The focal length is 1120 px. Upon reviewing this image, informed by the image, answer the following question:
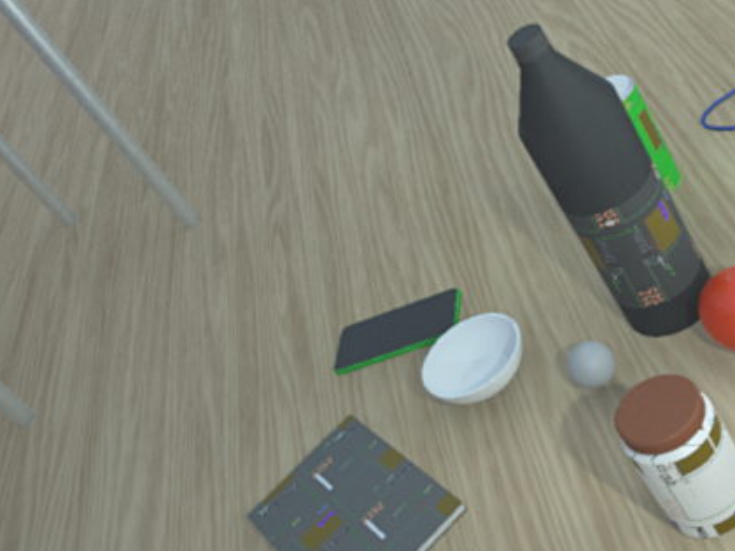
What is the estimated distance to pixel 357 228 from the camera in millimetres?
1444

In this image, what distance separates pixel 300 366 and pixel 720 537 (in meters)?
0.586

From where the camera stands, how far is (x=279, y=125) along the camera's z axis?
181.9 centimetres

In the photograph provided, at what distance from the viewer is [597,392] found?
998mm

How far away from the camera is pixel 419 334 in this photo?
3.914ft

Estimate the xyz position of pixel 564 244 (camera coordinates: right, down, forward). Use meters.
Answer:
(0.210, -0.034, 1.183)

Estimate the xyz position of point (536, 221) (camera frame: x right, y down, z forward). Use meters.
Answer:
(0.189, -0.061, 1.241)

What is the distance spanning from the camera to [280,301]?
141.6 cm

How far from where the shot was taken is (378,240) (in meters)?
1.394

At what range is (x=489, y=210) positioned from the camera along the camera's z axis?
130.7cm

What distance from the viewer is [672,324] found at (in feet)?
3.250

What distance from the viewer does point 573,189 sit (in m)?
0.912

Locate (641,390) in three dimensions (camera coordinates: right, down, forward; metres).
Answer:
(0.200, 0.084, 0.804)
